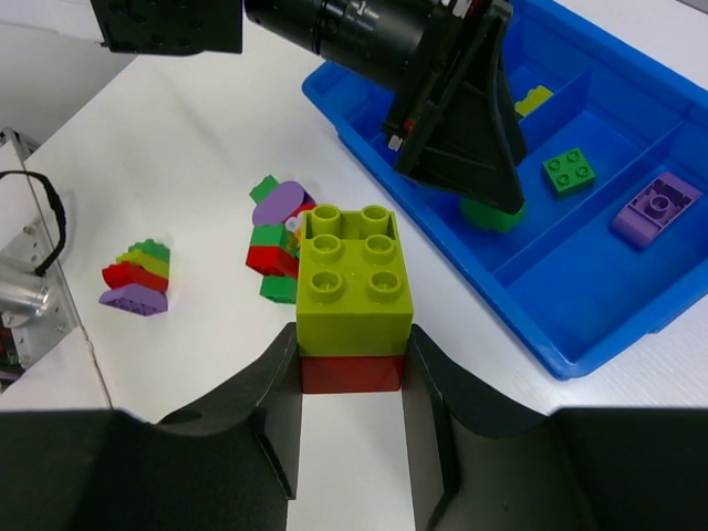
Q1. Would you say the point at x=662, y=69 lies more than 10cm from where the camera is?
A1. Yep.

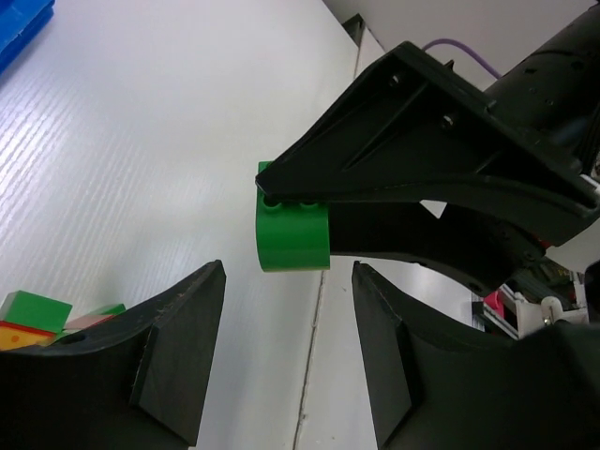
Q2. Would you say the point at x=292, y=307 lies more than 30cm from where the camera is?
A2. Yep.

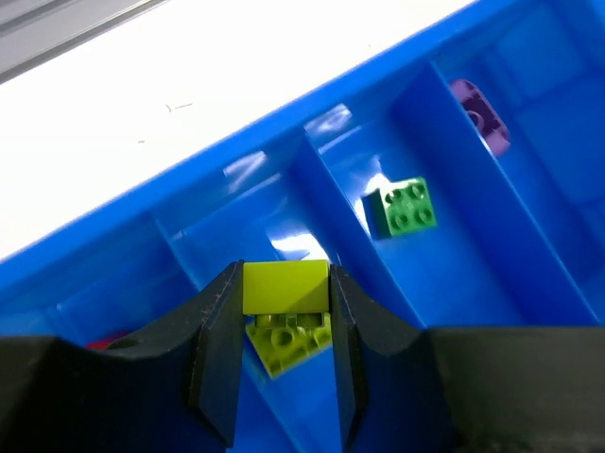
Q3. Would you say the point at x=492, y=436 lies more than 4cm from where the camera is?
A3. Nope.

